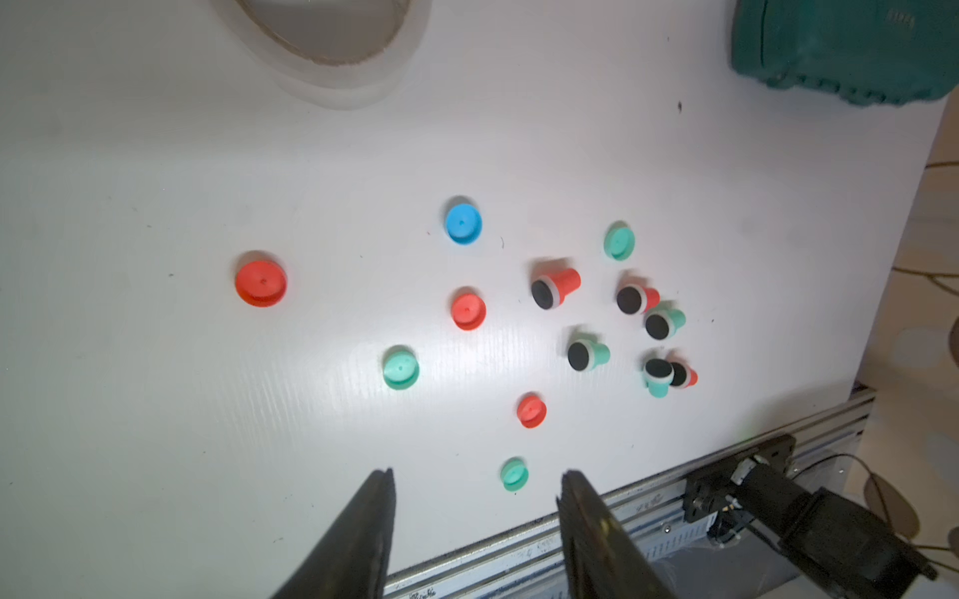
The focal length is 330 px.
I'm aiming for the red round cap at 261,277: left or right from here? left
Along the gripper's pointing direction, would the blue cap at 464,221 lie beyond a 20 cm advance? no
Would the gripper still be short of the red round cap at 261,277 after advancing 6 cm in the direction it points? yes
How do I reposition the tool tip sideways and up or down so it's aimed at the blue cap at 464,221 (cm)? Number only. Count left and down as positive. +1.0, -2.7
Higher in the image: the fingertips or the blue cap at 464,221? the blue cap at 464,221
